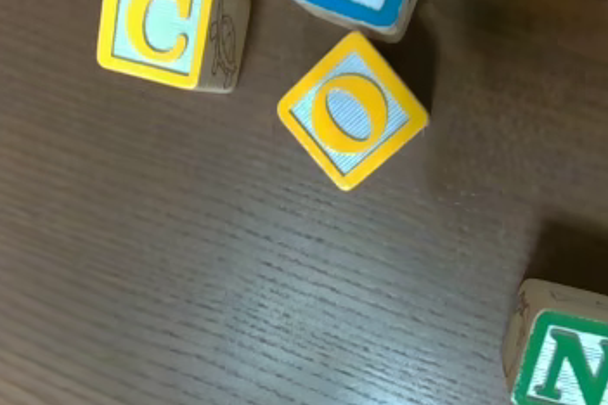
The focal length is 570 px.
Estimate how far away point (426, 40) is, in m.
0.17
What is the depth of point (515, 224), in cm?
17.4
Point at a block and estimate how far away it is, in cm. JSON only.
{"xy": [175, 12], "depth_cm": 14.4}
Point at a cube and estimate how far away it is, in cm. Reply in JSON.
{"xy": [575, 343], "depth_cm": 15.1}
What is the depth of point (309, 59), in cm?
17.1
